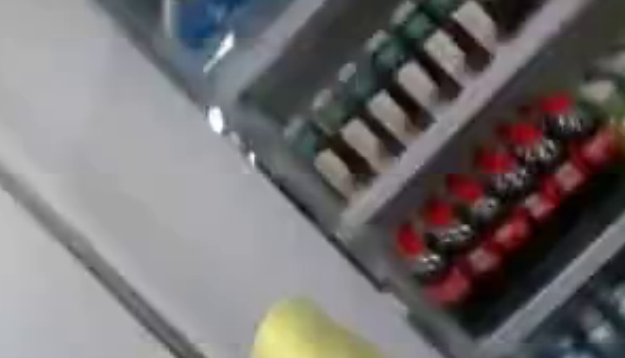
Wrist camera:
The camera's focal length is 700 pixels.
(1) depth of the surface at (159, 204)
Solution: 199.1 centimeters
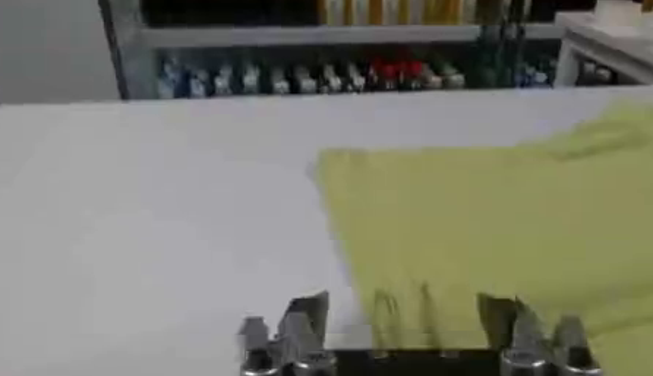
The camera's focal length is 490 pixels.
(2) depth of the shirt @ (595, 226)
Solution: 34.4 centimeters
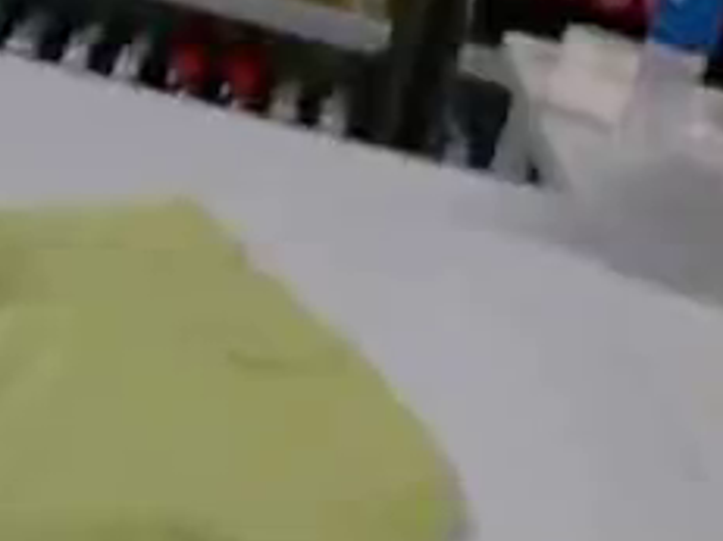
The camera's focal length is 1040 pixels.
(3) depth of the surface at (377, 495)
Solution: 38.0 centimeters
